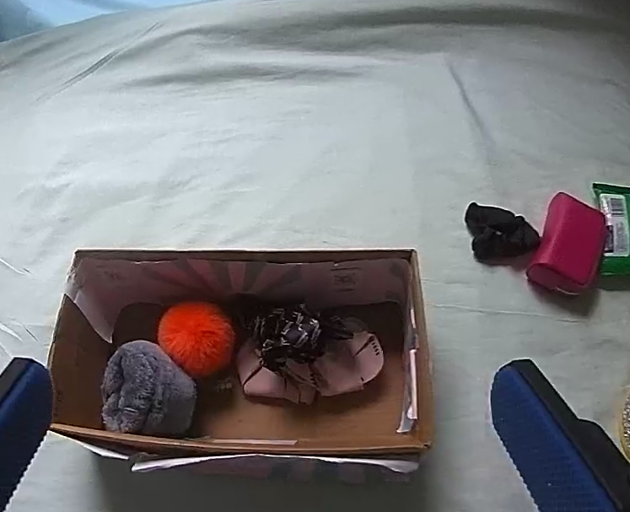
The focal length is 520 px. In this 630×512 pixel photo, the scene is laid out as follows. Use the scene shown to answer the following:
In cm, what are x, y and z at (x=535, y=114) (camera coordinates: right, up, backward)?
(27.7, 17.0, -59.0)

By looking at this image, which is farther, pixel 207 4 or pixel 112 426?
pixel 207 4

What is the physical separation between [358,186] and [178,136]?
0.239 meters

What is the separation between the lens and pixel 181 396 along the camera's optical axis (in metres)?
0.413

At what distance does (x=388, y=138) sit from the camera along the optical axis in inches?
23.28

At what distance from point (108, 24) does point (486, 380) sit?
29.58 inches

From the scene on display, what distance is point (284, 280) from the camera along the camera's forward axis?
1.485ft

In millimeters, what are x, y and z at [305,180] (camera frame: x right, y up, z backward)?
(-10, 83, -573)

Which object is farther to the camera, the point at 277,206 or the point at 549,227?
the point at 277,206

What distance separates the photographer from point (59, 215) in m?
0.581

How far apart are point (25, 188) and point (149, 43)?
278mm

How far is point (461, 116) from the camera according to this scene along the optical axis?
1.961 ft

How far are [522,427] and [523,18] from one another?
2.347 ft

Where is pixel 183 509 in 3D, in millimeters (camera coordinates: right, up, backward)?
(-111, -226, -410)

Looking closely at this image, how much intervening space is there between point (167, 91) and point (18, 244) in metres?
0.286

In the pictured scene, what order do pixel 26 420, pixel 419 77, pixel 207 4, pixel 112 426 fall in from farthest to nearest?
pixel 207 4 → pixel 419 77 → pixel 112 426 → pixel 26 420

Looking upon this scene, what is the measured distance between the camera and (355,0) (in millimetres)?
667

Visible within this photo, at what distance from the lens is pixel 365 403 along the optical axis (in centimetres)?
44.6

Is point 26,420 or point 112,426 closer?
point 26,420

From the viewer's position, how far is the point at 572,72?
0.618m

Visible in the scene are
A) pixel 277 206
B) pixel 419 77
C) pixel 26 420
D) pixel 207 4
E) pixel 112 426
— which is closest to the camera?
pixel 26 420

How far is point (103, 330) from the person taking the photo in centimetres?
46.8

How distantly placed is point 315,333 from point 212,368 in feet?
0.320
